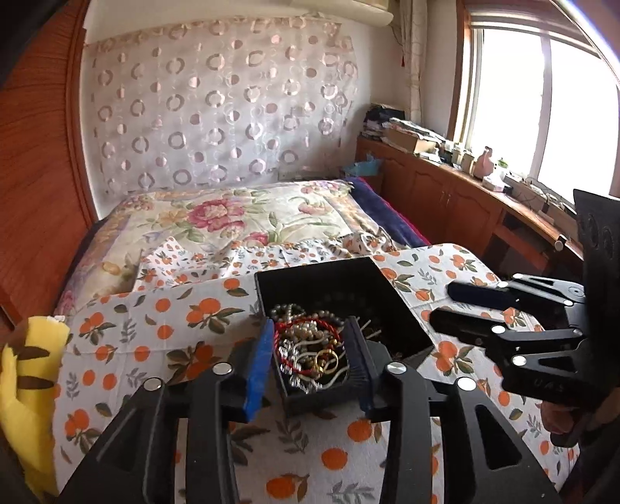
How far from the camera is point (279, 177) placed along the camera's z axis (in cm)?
203.0

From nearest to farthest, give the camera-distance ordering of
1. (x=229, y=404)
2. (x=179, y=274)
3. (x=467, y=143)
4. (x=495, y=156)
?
1. (x=229, y=404)
2. (x=179, y=274)
3. (x=495, y=156)
4. (x=467, y=143)

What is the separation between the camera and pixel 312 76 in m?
1.522

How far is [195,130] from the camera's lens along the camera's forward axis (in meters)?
1.502

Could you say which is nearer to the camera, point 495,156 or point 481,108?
point 495,156

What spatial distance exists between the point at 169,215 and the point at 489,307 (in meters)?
1.178

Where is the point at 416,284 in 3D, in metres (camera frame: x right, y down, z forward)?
(0.152, 0.029, 0.317)

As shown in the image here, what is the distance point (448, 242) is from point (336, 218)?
83.9 centimetres

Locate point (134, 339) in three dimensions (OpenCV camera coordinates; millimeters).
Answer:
(-197, 85, 205)

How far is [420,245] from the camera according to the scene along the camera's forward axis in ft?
3.039

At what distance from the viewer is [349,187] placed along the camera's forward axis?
1.335m

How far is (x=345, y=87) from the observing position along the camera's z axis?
65.14 inches

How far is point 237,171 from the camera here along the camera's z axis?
1857mm

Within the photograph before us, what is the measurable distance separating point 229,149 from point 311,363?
1.949 meters

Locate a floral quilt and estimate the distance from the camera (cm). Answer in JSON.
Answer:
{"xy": [217, 221], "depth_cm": 95.6}

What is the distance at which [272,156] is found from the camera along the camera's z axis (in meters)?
1.889

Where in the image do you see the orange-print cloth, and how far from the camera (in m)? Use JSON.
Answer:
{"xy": [155, 341], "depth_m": 0.210}

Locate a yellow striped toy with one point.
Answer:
(23, 380)

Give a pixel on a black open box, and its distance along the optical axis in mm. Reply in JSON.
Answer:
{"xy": [403, 310], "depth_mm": 208}

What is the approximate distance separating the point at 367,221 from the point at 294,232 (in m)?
0.365

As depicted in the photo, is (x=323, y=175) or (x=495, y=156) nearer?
(x=495, y=156)
